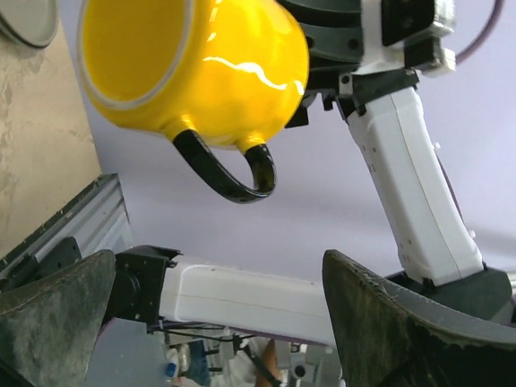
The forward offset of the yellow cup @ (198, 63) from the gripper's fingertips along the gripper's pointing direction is 4.2 cm.
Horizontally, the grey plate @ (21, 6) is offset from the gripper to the left.
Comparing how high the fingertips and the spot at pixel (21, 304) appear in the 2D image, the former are higher.
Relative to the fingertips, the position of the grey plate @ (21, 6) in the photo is higher.
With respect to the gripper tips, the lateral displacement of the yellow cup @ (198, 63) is 0.6 cm left.
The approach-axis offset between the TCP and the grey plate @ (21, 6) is 32.9 cm.
